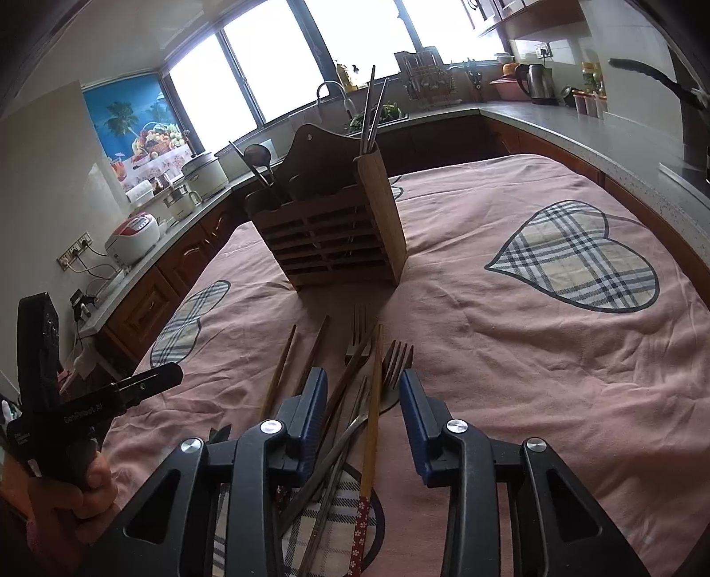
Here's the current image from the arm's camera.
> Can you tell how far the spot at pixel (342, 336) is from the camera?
25.9 centimeters
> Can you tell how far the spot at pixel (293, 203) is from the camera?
25.3 centimeters
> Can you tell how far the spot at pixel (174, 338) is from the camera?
37.1 centimeters
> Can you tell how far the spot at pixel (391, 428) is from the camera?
17.4 centimeters
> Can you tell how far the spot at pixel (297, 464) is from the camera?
6.9 centimeters
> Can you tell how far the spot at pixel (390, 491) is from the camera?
14.1 centimeters
